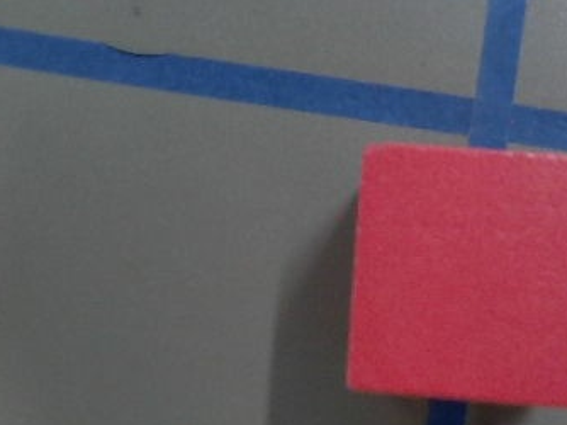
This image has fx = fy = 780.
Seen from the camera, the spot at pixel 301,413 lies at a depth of 20.1 cm.
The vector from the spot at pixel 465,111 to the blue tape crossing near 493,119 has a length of 0.7 cm.
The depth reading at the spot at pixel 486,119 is 20.1 cm.
